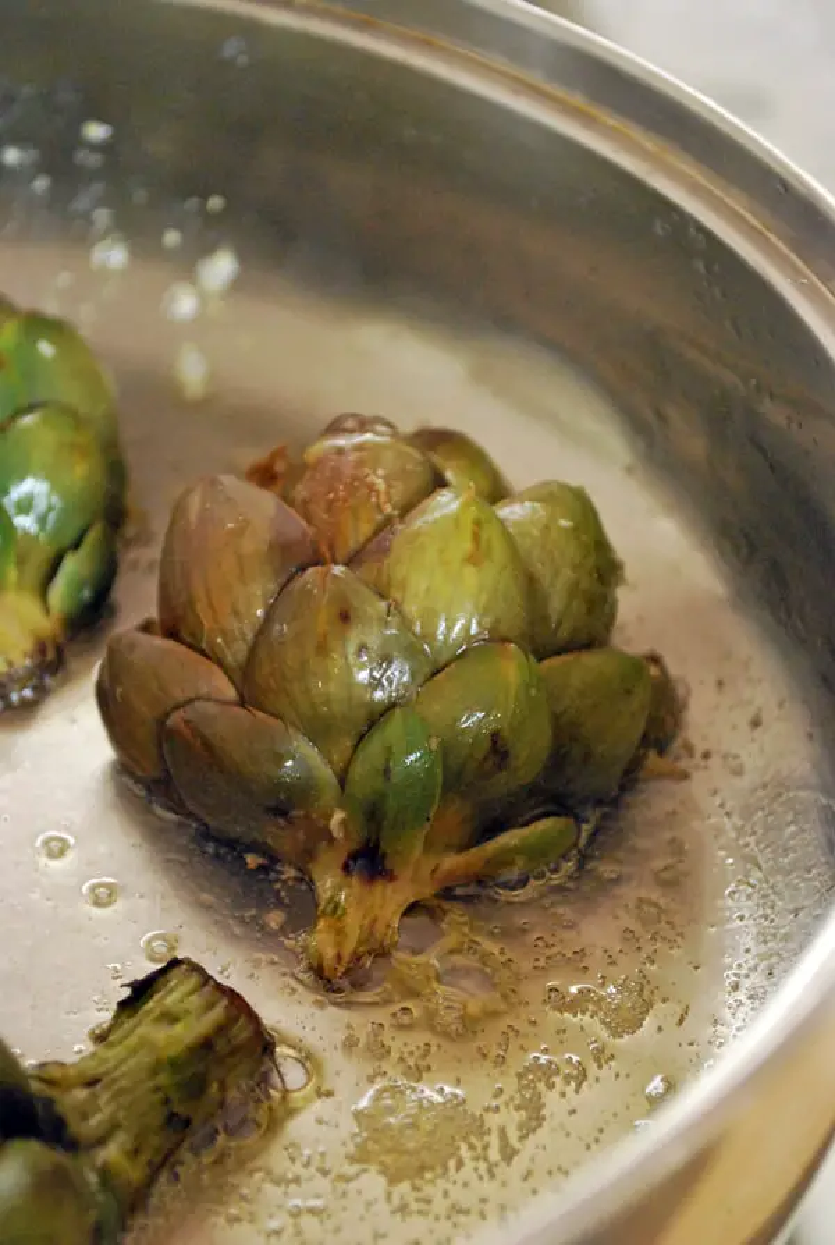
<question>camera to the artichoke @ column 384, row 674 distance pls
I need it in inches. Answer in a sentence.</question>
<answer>From the viewpoint of this photo, the artichoke @ column 384, row 674 is 9.6 inches away.</answer>
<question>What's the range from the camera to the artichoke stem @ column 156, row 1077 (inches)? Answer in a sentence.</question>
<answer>Relative to the camera, the artichoke stem @ column 156, row 1077 sits at a depth of 9.2 inches.</answer>
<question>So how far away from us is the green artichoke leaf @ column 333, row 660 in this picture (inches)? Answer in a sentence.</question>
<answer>From the viewpoint of this photo, the green artichoke leaf @ column 333, row 660 is 9.5 inches away.</answer>
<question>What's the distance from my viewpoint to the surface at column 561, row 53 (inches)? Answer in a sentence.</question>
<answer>The surface at column 561, row 53 lies at roughly 12.1 inches from the camera.</answer>
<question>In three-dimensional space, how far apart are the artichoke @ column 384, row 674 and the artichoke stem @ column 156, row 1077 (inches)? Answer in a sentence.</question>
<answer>A string stretched from the artichoke @ column 384, row 674 to the artichoke stem @ column 156, row 1077 would measure 2.1 inches.</answer>
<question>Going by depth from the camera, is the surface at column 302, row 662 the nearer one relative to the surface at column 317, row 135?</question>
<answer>yes</answer>
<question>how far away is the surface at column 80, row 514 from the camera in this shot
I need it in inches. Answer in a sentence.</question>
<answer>The surface at column 80, row 514 appears at a camera distance of 11.1 inches.</answer>
